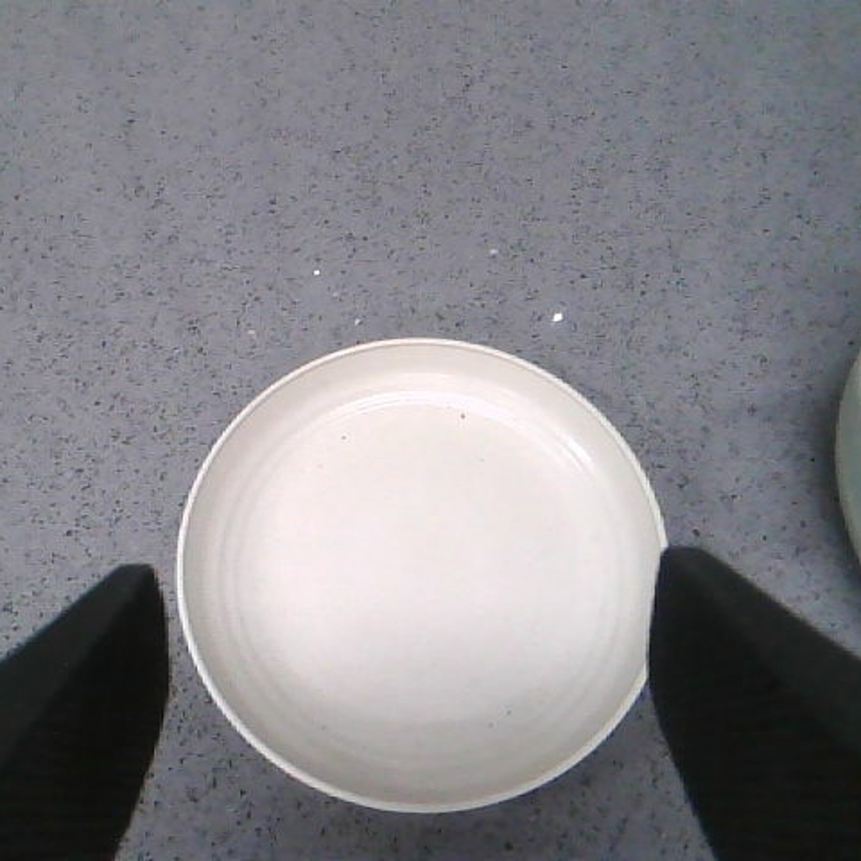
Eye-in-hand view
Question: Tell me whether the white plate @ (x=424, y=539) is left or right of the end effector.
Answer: right

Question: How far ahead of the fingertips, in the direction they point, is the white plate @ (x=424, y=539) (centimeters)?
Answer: 22.6cm

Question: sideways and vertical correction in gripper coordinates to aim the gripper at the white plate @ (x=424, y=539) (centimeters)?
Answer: right by 1.3cm, down by 12.4cm

